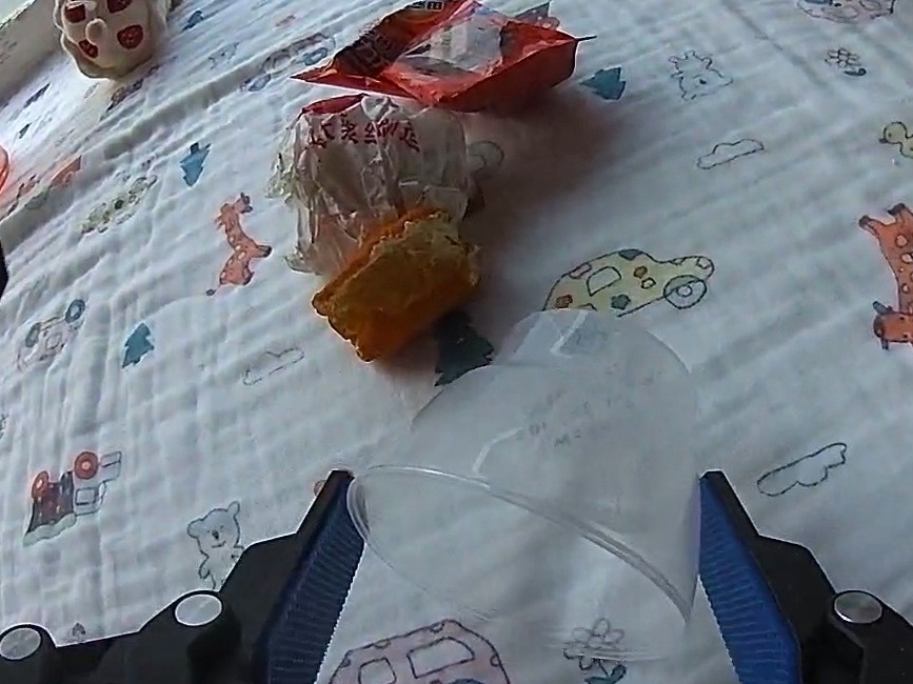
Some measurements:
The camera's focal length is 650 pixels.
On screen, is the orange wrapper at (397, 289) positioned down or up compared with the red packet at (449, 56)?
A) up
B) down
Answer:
B) down
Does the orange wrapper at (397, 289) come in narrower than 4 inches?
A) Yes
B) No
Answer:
A) Yes
